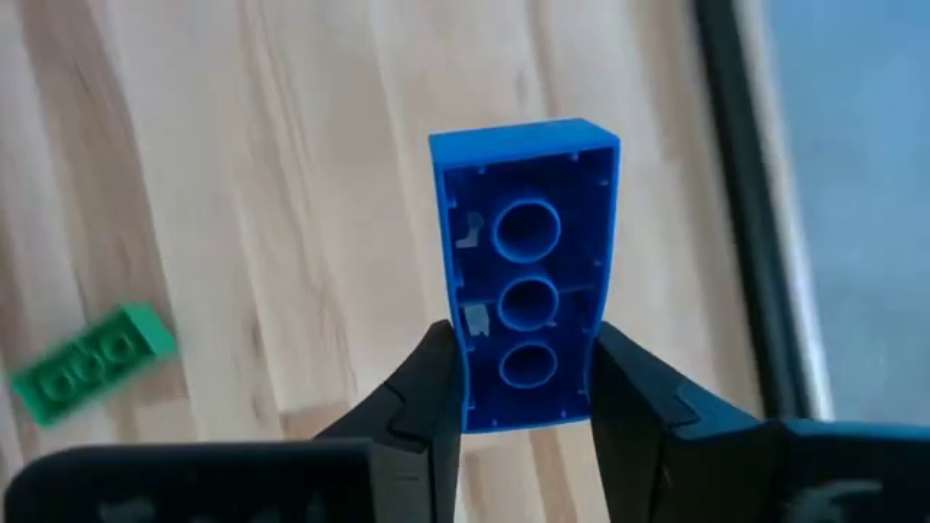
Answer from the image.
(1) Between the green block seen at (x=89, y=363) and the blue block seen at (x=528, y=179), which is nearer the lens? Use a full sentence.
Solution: Out of the blue block seen at (x=528, y=179) and the green block seen at (x=89, y=363), closest to the camera is the blue block.
